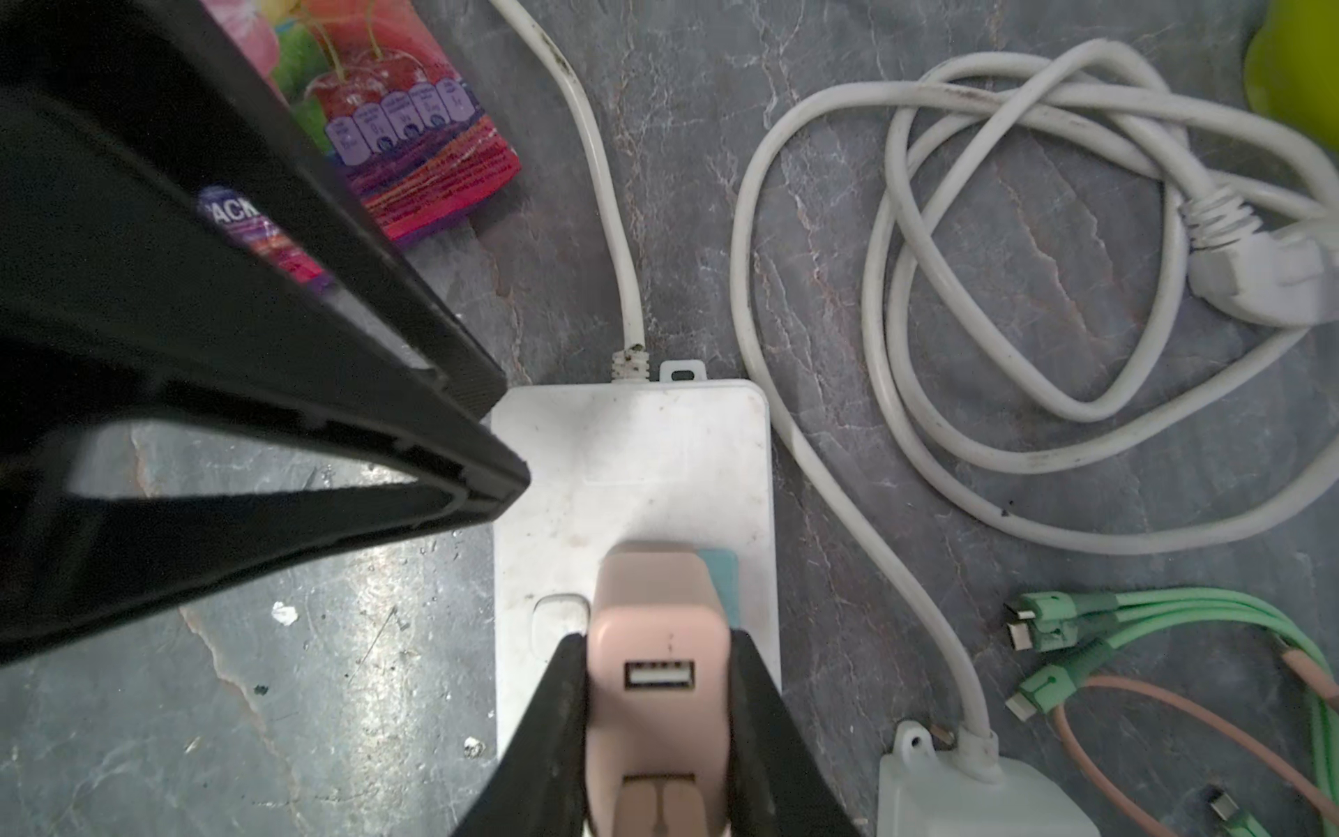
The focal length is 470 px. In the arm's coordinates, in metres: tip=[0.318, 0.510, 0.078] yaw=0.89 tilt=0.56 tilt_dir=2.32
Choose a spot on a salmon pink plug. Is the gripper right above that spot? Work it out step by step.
Salmon pink plug: at (655, 608)
Going straight down, the gripper lands at: (661, 672)
Gap right in the picture ≈ -0.003 m
Gap up in the picture ≈ 0.016 m
Picture right, in the arm's axes = (cos(yaw), sin(yaw)) = (cos(0.89), sin(0.89)) = (0.629, 0.777)
Picture up, in the arm's axes = (-sin(yaw), cos(yaw)) = (-0.777, 0.629)
Move = gap right * picture right + gap up * picture up = -0.003 * (0.629, 0.777) + 0.016 * (-0.777, 0.629) = (-0.014, 0.008) m
Goal = tip + move = (0.318, 0.510) + (-0.014, 0.008) = (0.304, 0.518) m
Distance to move = sqrt((-0.014)^2 + 0.008^2) = 0.016 m
Lined up (within 0.02 m)? 0.016 < 0.02, so yes
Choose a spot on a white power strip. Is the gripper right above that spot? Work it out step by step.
White power strip: at (630, 450)
Going straight down, the gripper lands at: (661, 672)
Gap right in the picture ≈ -0.006 m
Gap up in the picture ≈ 0.043 m
Picture right, in the arm's axes = (cos(yaw), sin(yaw)) = (cos(0.89), sin(0.89)) = (0.629, 0.777)
Picture up, in the arm's axes = (-sin(yaw), cos(yaw)) = (-0.777, 0.629)
Move = gap right * picture right + gap up * picture up = -0.006 * (0.629, 0.777) + 0.043 * (-0.777, 0.629) = (-0.037, 0.022) m
Goal = tip + move = (0.318, 0.510) + (-0.037, 0.022) = (0.281, 0.532) m
Distance to move = sqrt((-0.037)^2 + 0.022^2) = 0.043 m
Lined up (within 0.02 m)? 0.043 >= 0.02, so no
